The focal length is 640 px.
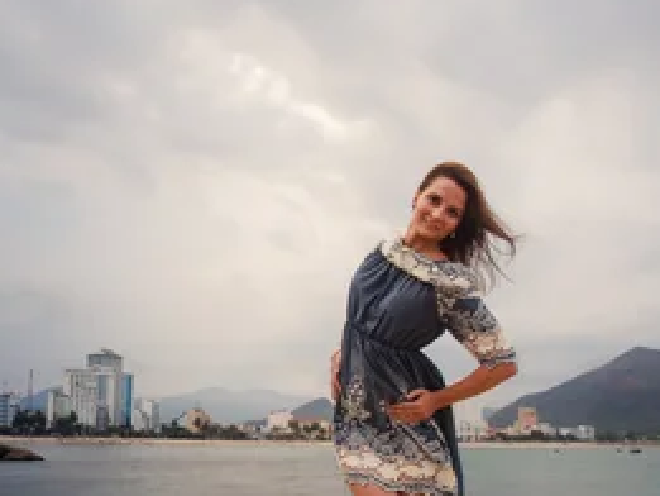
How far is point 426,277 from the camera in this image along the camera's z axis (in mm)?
3298

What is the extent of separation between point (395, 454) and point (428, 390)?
359 millimetres

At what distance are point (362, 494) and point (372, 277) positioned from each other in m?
1.15

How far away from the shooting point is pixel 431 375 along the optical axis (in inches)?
131

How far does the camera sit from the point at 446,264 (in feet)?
10.9

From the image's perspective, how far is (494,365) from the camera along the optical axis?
10.3 feet

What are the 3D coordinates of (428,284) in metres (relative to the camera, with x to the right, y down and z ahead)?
(0.49, 0.22, 3.28)

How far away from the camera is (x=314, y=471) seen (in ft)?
231

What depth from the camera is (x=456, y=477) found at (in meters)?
3.32

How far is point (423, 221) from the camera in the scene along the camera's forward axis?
3.51m

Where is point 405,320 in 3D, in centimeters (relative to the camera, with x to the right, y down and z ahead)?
(37, 39, 324)

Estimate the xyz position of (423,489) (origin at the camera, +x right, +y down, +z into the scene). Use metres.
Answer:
(0.46, 1.22, 3.07)

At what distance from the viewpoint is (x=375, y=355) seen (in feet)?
10.8

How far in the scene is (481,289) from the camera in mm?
3419
